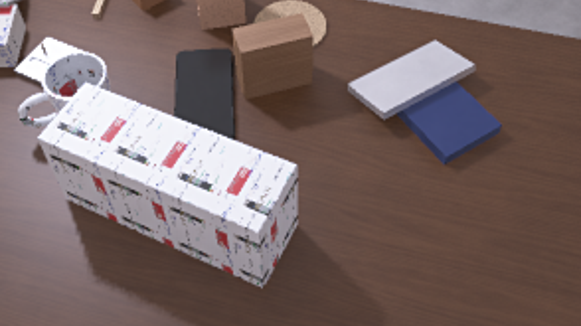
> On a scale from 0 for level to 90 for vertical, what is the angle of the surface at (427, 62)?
About 14 degrees
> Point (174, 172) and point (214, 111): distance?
About 19 cm
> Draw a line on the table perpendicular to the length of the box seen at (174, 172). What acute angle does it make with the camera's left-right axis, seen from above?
About 64 degrees
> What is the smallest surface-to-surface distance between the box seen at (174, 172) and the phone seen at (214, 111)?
About 3 cm
